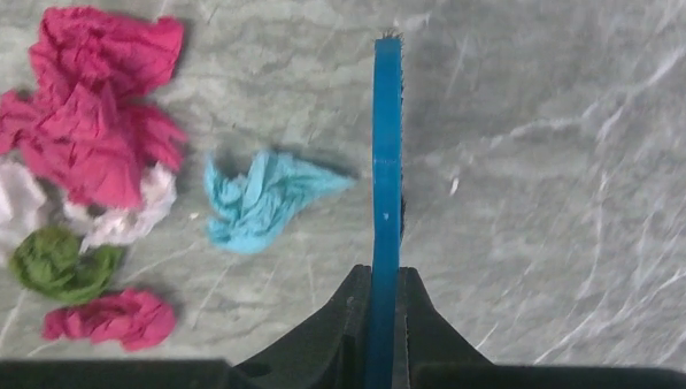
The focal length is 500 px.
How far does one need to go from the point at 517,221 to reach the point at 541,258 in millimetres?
32

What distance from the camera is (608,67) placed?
0.804ft

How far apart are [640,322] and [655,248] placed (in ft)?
0.19

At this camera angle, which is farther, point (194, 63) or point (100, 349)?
point (100, 349)

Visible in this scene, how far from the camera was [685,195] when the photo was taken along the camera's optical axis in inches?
11.14

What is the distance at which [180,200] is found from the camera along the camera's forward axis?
241 millimetres

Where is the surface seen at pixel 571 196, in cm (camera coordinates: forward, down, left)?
(27.1, 0.1, -13.0)

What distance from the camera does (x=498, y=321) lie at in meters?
0.30

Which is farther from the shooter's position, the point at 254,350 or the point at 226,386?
the point at 254,350

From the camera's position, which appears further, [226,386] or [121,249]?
[121,249]

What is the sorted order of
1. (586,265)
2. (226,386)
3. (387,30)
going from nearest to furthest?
(226,386), (387,30), (586,265)

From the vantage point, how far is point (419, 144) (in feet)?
0.81

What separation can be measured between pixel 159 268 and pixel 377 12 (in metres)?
0.16

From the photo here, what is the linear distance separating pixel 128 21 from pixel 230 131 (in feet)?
0.19

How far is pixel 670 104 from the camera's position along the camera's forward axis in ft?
0.85

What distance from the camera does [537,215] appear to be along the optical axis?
27.2cm

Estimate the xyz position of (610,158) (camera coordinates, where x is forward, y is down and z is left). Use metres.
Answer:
(0.265, -0.021, -0.151)

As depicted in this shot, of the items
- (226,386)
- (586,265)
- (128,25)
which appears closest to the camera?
(226,386)

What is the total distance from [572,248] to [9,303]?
294 millimetres

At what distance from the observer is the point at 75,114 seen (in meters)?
0.19

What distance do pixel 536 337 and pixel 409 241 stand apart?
0.12 meters

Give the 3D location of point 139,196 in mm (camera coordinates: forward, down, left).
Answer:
(211, 1, 81)

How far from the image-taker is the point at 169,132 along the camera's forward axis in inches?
8.60
